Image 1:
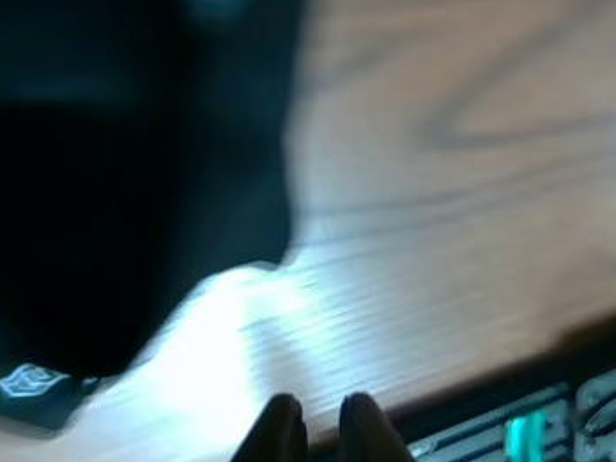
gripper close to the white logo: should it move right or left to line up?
left

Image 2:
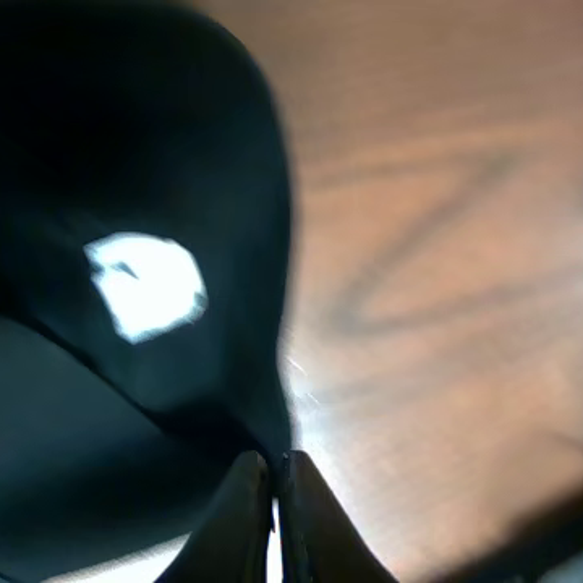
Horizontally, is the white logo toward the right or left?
left

